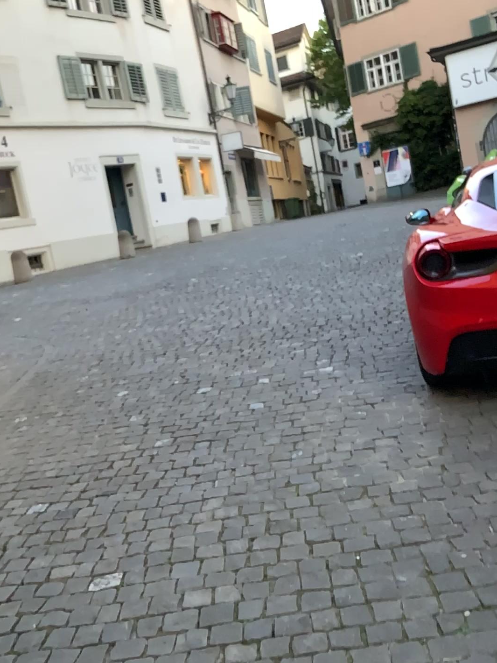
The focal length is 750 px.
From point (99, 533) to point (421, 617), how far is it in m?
1.52

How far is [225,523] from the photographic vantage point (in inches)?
124

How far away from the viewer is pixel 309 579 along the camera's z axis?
2.60 metres

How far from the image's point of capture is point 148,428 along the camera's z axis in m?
4.67

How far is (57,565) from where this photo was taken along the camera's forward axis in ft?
9.94

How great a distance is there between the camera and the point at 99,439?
4.62 m

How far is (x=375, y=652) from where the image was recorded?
2.17m

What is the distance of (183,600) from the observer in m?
2.61

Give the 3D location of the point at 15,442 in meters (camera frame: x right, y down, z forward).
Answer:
(-1.51, 0.72, 4.83)

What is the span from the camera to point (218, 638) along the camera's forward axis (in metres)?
2.36

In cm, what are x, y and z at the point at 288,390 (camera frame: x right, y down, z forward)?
(26, 38, 484)

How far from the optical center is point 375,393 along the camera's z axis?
14.6ft

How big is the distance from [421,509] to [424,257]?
148 cm

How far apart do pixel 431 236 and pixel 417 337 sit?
1.80 ft

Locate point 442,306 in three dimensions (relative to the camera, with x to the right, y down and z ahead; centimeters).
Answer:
(96, -13, 375)
